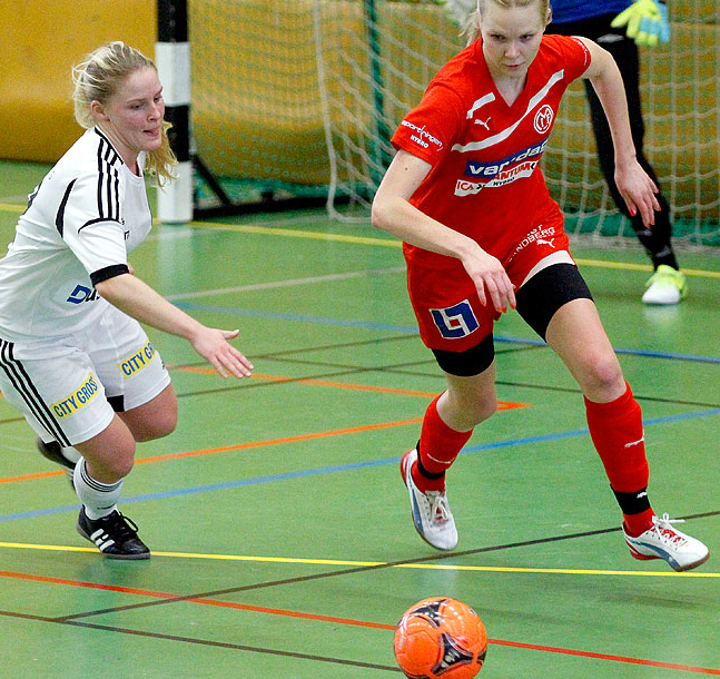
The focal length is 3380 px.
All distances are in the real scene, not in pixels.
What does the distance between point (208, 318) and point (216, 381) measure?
7.82 feet

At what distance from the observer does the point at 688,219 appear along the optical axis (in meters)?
20.8

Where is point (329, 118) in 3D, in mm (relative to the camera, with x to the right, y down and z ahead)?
(-207, -1525, 23351)

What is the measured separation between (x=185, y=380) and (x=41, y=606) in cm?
525

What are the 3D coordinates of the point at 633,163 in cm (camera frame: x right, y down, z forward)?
(76, -49, 944)

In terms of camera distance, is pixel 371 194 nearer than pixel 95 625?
No

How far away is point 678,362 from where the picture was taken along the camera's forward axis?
13.8 meters

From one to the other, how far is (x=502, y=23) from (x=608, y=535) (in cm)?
182

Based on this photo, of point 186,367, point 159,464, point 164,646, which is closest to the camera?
point 164,646

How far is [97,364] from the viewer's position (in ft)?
30.3

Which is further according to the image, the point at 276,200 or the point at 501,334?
the point at 276,200

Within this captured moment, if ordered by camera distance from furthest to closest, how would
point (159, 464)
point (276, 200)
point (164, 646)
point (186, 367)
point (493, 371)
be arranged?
point (276, 200)
point (186, 367)
point (159, 464)
point (493, 371)
point (164, 646)

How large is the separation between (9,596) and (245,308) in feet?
26.2

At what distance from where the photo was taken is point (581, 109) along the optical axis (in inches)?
843

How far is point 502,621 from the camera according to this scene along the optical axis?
26.0 feet

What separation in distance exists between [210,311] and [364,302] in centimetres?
84

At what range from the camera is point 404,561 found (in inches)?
355

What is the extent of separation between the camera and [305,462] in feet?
36.1

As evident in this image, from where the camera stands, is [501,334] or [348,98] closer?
[501,334]

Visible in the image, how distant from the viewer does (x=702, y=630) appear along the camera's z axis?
7.70 meters

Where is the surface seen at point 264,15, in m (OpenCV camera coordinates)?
(-0.67, -2.27, 23.70)

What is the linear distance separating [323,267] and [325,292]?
1331mm

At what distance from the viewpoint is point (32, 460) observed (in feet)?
36.6
